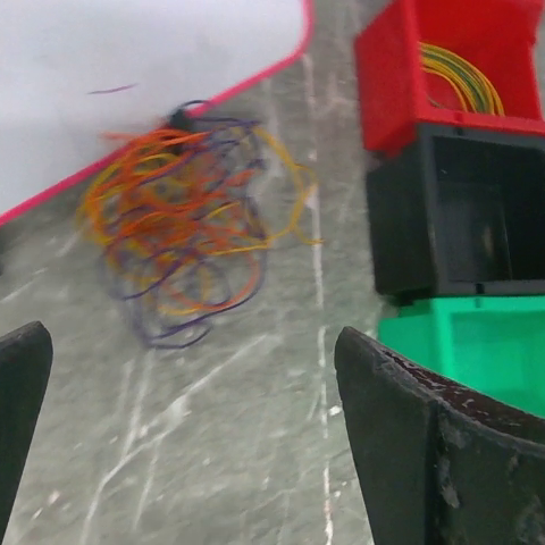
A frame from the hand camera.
Hey, if I nudge the gripper 20 centimeters forward, are the fingertips going to end up past the adjoining green bin near (494, 341)? Yes
For alignment with the gripper, which side of the frame should the adjoining red bin near (484, 28) be shifted toward? Left
State which side of the image the adjoining green bin near (494, 341) should be moved toward to align with the gripper. Left
In the image, should the adjoining red bin near (484, 28) move up or down to reach the adjoining green bin near (494, 341)? Down
